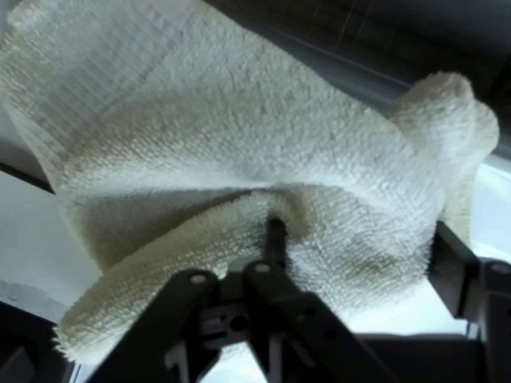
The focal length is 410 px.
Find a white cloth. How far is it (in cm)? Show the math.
Pixel: (193, 137)
Endpoints: (51, 182), (488, 109)
Span in pixels = sqrt((488 - 51)**2 + (182 - 109)**2) = 443 px
True span ~ 16.5 cm
Depth = focal length * true span / span in pixels = 410 * 16.5 / 443 = 15.3 cm
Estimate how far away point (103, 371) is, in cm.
8.2
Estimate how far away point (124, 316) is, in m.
0.15
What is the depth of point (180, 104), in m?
0.15
